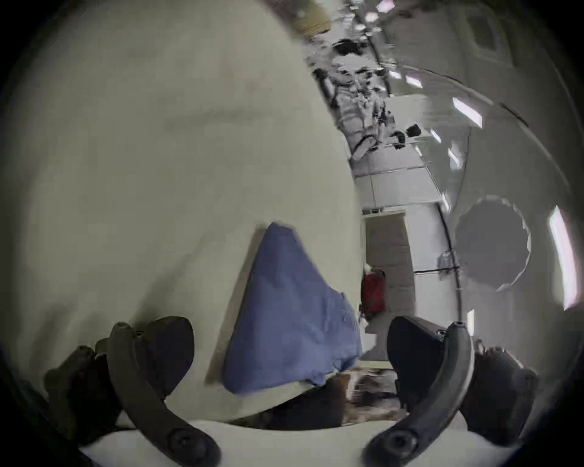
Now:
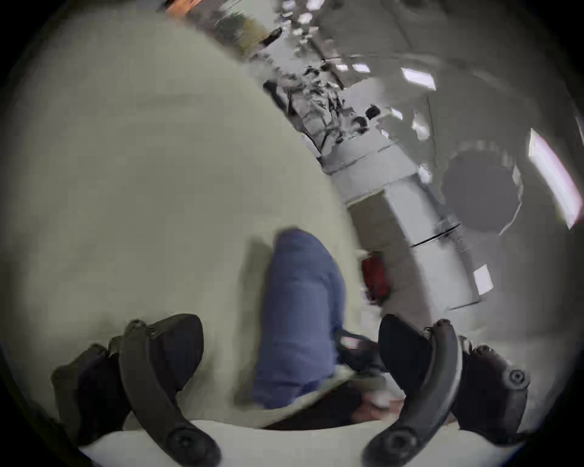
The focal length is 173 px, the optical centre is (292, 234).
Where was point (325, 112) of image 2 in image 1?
[367, 115]
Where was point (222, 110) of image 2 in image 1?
[291, 121]
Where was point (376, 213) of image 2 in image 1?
[390, 231]
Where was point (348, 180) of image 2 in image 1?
[371, 189]
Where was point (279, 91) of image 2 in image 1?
[327, 81]
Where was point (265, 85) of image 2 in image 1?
[315, 71]
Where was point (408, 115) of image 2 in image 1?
[446, 141]
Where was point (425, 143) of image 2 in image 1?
[455, 176]
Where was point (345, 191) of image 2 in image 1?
[365, 199]
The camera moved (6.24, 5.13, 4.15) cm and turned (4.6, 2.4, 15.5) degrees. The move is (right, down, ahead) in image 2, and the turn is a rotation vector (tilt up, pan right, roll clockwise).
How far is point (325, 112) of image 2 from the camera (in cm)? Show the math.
Match in image 1: (367, 115)
Lens distortion: too large to triangulate
Estimated depth: about 311.4 cm
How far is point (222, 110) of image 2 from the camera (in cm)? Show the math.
Match in image 1: (291, 121)
Lens distortion: too large to triangulate
Estimated depth: about 24.9 cm
